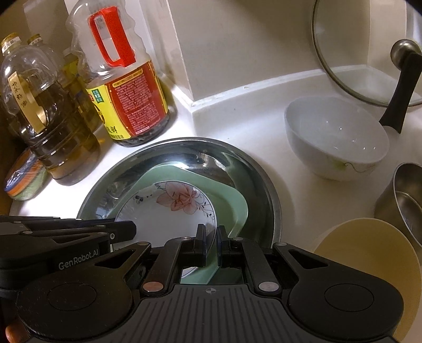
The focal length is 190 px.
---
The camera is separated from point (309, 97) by 221 mm.
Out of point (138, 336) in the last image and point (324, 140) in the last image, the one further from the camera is point (324, 140) in the last image.
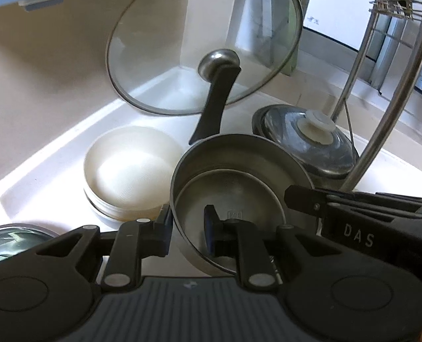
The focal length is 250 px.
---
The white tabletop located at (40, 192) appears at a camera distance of 290 mm.
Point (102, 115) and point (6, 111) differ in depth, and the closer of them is point (6, 111).
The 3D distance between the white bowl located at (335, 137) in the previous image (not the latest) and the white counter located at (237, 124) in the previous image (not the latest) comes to 146 mm.
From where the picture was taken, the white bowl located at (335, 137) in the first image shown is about 213 mm away.
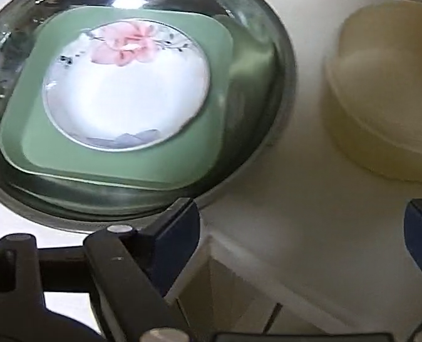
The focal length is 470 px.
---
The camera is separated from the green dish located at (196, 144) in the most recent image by 270 mm.
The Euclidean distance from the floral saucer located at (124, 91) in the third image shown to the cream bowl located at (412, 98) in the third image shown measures 199 mm.
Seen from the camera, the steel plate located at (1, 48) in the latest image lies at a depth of 298 mm.
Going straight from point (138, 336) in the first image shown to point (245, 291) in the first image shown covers 35 mm.
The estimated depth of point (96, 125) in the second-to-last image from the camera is 359 mm.
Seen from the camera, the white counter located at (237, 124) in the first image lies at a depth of 294 mm.
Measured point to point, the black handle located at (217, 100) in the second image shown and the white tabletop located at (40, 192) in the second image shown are 310 mm apart.
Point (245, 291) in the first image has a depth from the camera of 54 mm.
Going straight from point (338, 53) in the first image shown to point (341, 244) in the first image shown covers 393 mm.
